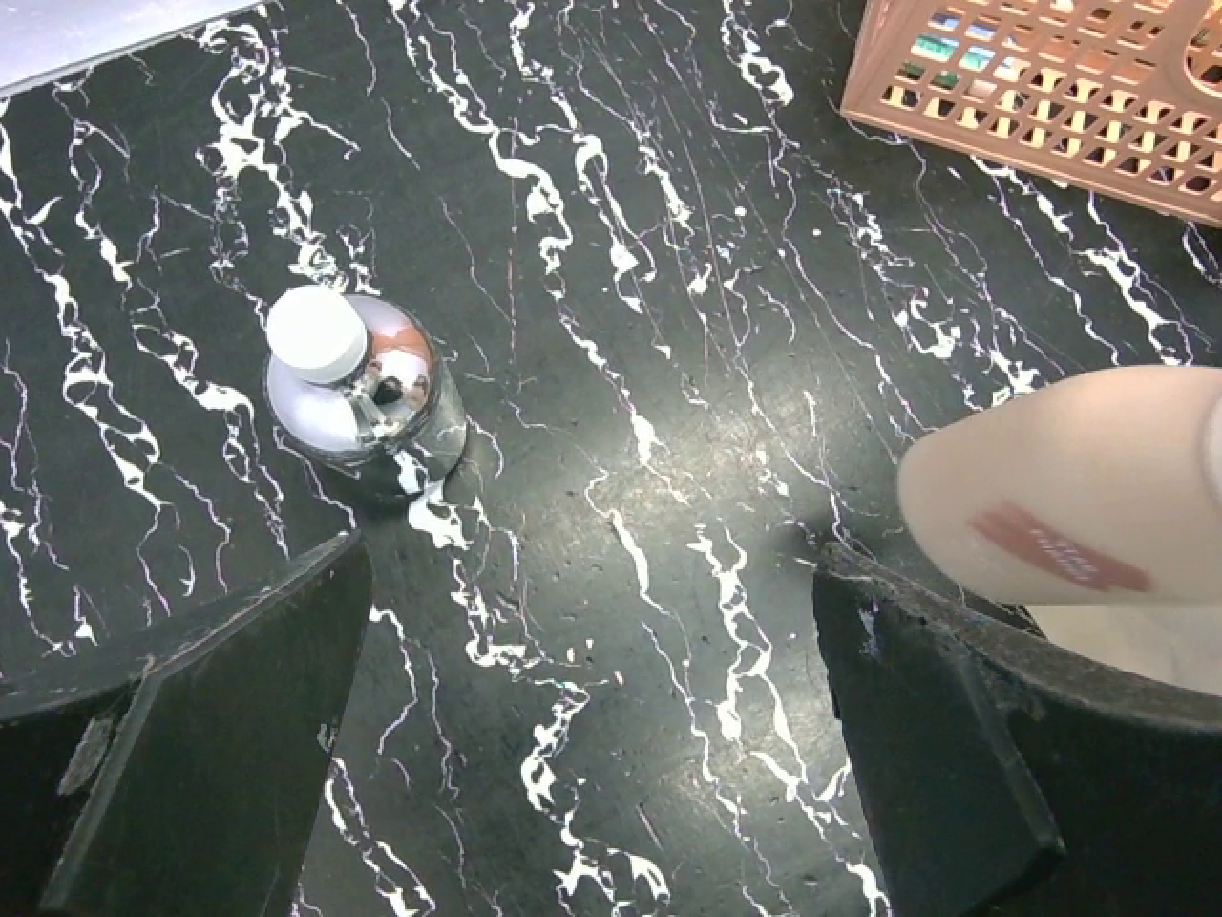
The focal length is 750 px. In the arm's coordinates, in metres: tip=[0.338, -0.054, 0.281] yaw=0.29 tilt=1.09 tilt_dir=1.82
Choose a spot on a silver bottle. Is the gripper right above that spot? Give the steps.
Silver bottle: pixel (365, 396)
Where the gripper would land: (556, 603)
Gap right in the picture ≈ -0.079 m
Gap up in the picture ≈ 0.075 m
Picture right, in the arm's axes = (cos(yaw), sin(yaw)) = (cos(0.29), sin(0.29)) = (0.958, 0.286)
Picture up, in the arm's axes = (-sin(yaw), cos(yaw)) = (-0.286, 0.958)
Move = gap right × picture right + gap up × picture up = -0.079 × (0.958, 0.286) + 0.075 × (-0.286, 0.958) = (-0.097, 0.049) m
Goal = tip + move = (0.338, -0.054) + (-0.097, 0.049) = (0.241, -0.005) m
Distance to move = √((-0.097)² + 0.049²) = 0.109 m
Lined up (within 0.02 m)? 0.109 ≥ 0.02, so no
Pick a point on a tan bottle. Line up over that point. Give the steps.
Tan bottle: pixel (1070, 505)
Where the gripper would land: (556, 603)
Gap right in the picture ≈ 0.153 m
Gap up in the picture ≈ 0.024 m
Picture right, in the arm's axes = (cos(yaw), sin(yaw)) = (cos(0.29), sin(0.29)) = (0.958, 0.286)
Picture up, in the arm's axes = (-sin(yaw), cos(yaw)) = (-0.286, 0.958)
Move = gap right × picture right + gap up × picture up = 0.153 × (0.958, 0.286) + 0.024 × (-0.286, 0.958) = (0.140, 0.067) m
Goal = tip + move = (0.338, -0.054) + (0.140, 0.067) = (0.478, 0.013) m
Distance to move = √(0.140² + 0.067²) = 0.155 m
Lined up already (within 0.02 m)? 0.155 ≥ 0.02, so no
